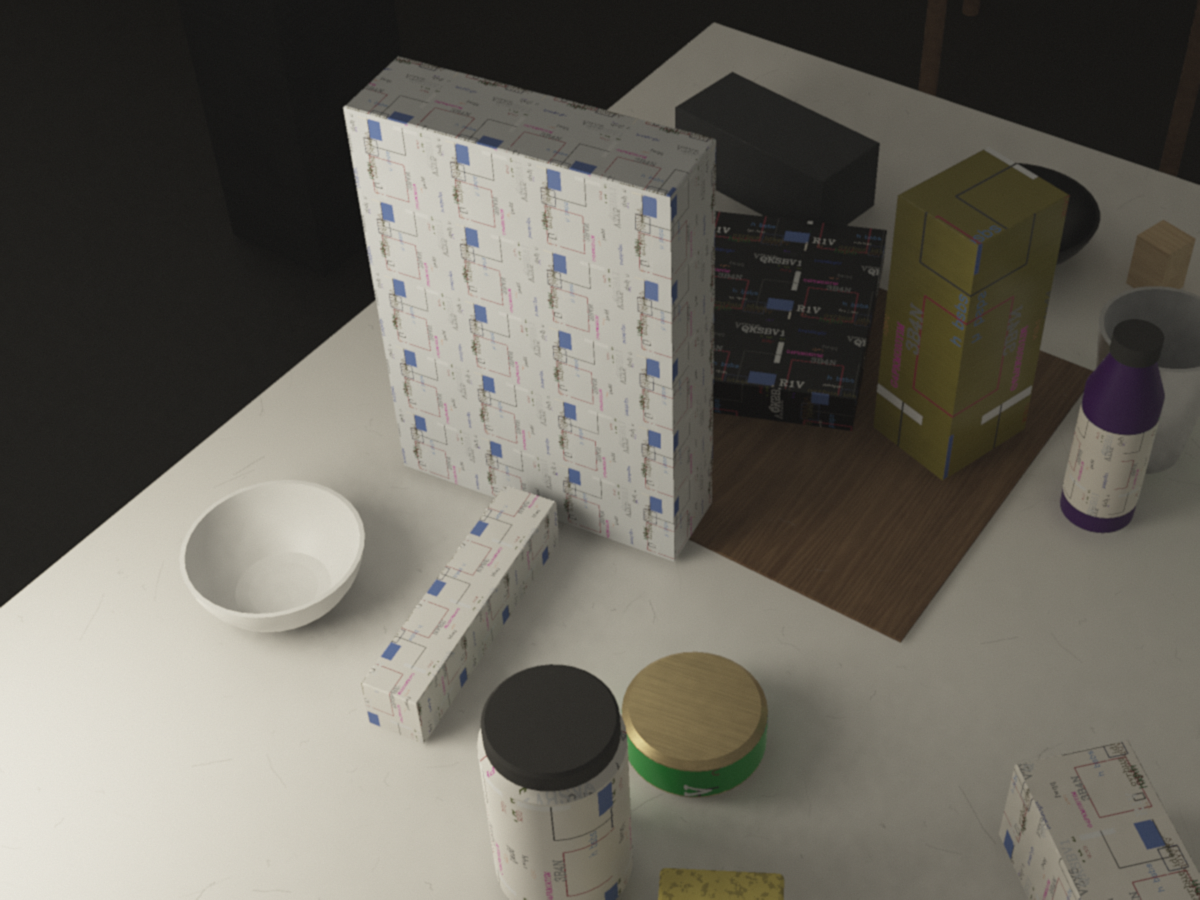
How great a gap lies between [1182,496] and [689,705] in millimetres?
386

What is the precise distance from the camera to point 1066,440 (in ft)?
3.865

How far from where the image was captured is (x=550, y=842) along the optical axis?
86.9cm

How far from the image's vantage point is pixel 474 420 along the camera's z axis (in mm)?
1109

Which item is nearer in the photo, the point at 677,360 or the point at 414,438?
the point at 677,360

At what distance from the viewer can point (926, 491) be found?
3.757 ft

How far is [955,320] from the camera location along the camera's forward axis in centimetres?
105.9

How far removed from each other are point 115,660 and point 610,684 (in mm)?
313

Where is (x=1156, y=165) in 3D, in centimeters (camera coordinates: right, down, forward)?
(85.9, -43.9, 262.9)

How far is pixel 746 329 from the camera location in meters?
1.220

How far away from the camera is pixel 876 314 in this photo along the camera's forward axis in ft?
4.185

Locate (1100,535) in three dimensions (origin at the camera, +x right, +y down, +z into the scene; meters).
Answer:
(0.328, 0.056, 1.115)

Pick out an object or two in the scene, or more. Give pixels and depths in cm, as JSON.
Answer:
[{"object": "box", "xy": [461, 614], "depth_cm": 103.6}]

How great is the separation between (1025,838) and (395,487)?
484mm

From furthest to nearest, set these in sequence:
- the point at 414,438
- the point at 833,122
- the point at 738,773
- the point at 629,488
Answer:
the point at 833,122 > the point at 414,438 > the point at 629,488 > the point at 738,773

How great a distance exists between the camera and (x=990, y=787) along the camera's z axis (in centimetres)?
98.2

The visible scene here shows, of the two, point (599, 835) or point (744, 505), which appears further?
point (744, 505)

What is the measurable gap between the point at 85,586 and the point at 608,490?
13.76 inches
